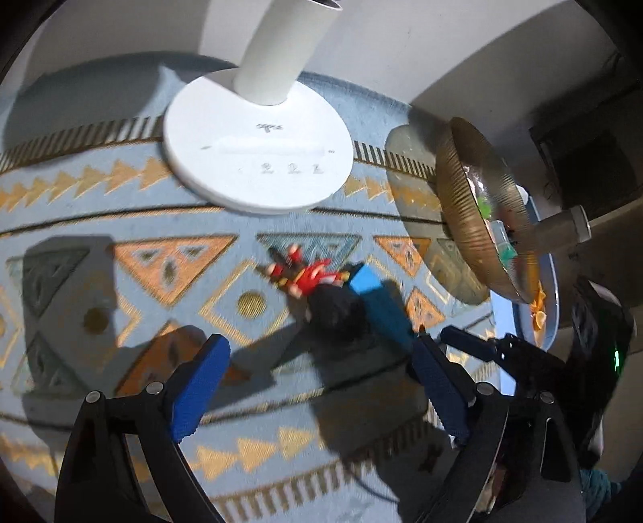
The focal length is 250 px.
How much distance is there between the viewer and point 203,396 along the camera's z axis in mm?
80

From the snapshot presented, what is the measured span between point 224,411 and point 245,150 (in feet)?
0.545

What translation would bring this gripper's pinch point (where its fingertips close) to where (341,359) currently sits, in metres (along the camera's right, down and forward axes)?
(0.016, 0.029, 0.034)

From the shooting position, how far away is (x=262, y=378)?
136 mm

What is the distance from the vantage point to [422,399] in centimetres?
19.2

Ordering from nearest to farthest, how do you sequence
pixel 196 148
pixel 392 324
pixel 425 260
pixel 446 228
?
1. pixel 196 148
2. pixel 392 324
3. pixel 425 260
4. pixel 446 228

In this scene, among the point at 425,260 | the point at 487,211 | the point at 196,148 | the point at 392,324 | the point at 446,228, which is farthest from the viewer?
the point at 487,211

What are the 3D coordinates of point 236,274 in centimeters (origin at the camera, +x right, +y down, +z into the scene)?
(-5.0, 0.4, 14.5)

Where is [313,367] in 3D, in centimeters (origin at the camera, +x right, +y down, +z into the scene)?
(-0.3, 6.5, 15.3)

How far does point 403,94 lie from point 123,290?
0.361 metres

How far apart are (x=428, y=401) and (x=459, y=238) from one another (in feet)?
0.551

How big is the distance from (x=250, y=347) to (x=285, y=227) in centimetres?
8.4

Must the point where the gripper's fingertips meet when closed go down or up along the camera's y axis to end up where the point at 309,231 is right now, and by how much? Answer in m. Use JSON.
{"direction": "up", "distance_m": 0.061}

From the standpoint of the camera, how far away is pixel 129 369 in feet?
0.324

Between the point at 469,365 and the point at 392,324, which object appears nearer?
the point at 392,324

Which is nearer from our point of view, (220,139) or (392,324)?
(220,139)

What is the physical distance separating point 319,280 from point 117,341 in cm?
12.8

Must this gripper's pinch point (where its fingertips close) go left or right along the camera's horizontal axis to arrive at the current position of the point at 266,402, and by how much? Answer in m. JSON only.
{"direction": "left", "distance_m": 0.032}

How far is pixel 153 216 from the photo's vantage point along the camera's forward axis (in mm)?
126

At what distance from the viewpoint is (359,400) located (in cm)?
16.2

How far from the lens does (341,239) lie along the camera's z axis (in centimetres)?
19.0

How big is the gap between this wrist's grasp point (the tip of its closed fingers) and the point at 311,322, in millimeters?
17

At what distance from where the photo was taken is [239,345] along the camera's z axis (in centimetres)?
13.5

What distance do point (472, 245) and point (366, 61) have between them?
230 millimetres

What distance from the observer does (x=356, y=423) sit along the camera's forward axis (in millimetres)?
156

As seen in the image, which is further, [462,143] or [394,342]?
[462,143]

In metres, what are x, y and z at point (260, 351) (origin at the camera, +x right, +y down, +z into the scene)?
(-0.035, 0.050, 0.140)
